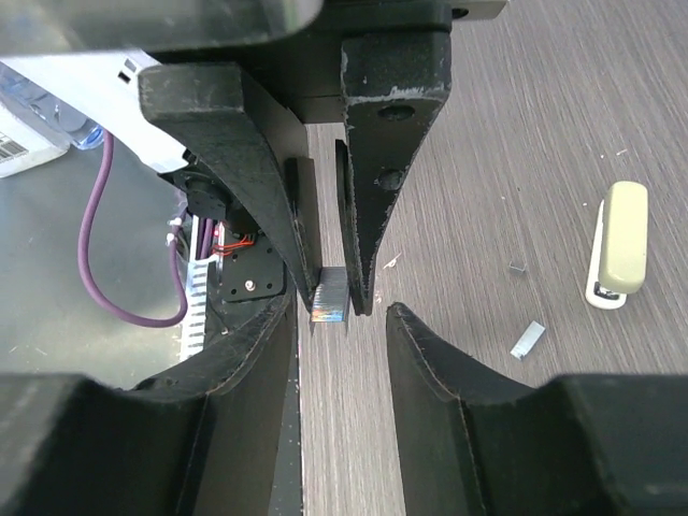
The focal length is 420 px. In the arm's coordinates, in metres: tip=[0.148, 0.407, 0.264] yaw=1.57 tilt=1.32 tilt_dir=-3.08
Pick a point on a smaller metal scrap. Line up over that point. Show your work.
Smaller metal scrap: at (533, 332)
Spot straight below the gripper: (337, 308)
Gap right in the image: about 0.112 m
Gap up in the image: about 0.048 m (measured in the arm's xy plane; from this camera angle, the point appears below the landing spot)
Image right, in the arm's axes = (cos(yaw), sin(yaw)) = (cos(1.57), sin(1.57)) = (0.001, 1.000)
Image up, in the arm's axes = (-sin(yaw), cos(yaw)) = (-1.000, 0.001)
Move = gap right * image right + gap up * image up = 0.112 * (0.001, 1.000) + 0.048 * (-1.000, 0.001) = (-0.048, 0.112) m
Target = tip + move = (0.148, 0.407) + (-0.048, 0.112) = (0.100, 0.519) m
Length of the move = sqrt((-0.048)^2 + 0.112^2) = 0.122 m
Lined up before the move (within 0.02 m)? 0.122 >= 0.02, so no
